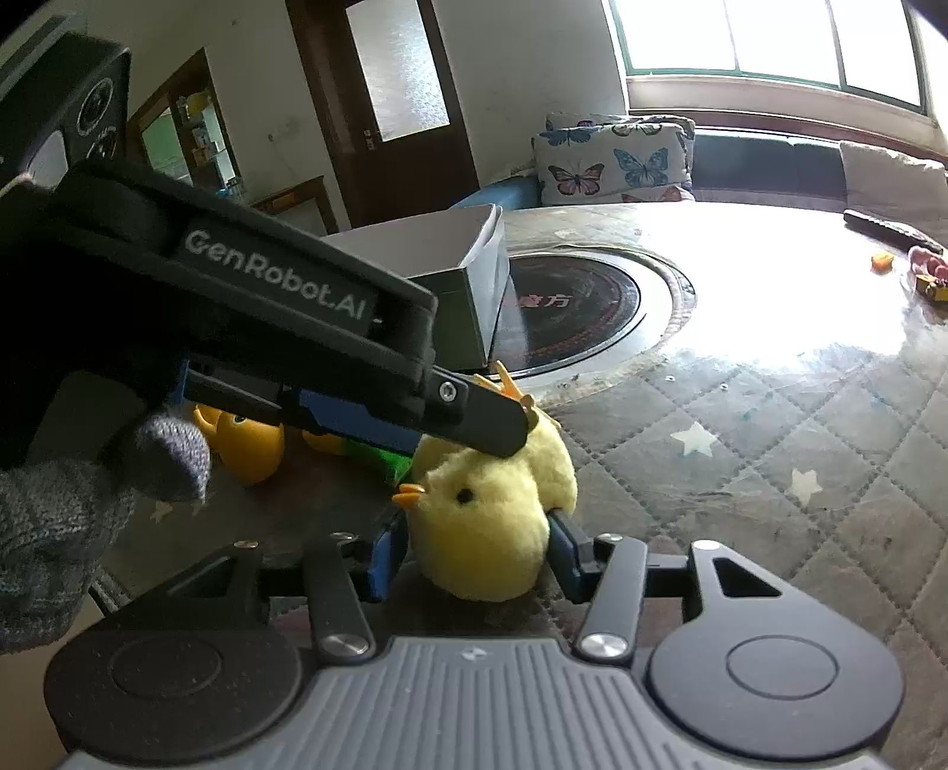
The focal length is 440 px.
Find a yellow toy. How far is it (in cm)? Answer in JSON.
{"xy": [479, 528], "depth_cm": 11.9}
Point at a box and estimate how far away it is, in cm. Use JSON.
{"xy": [439, 250], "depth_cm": 42.9}
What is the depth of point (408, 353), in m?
0.083
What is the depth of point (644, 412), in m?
0.222
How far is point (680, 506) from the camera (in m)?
0.170
